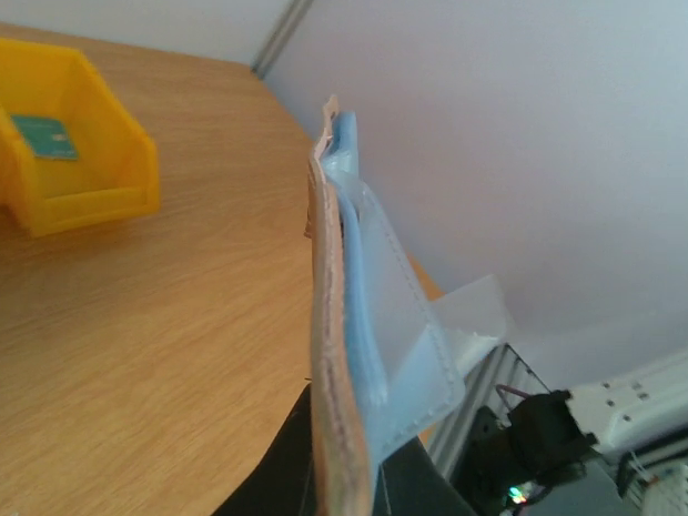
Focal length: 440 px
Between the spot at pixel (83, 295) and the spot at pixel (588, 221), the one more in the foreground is the spot at pixel (83, 295).
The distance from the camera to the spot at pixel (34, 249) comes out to 37 cm.
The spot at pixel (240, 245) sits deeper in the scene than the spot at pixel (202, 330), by 11 cm.
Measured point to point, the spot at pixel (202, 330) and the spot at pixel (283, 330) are 10 cm apart.
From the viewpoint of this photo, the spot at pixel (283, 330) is 49 cm away.
